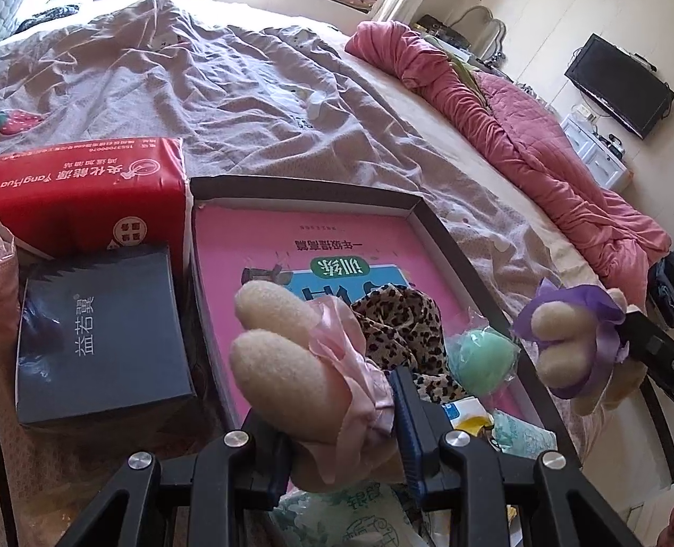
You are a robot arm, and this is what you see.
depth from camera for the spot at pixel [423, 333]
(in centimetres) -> Around 19.0 centimetres.
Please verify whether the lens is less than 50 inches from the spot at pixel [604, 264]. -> yes
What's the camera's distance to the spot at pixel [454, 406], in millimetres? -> About 147 millimetres from the camera.
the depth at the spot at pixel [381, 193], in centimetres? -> It's roughly 29.5 centimetres from the lens.
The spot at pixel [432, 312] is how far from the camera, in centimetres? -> I'd estimate 19.7 centimetres.
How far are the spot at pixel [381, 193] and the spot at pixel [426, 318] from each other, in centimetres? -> 14.5 centimetres or so.
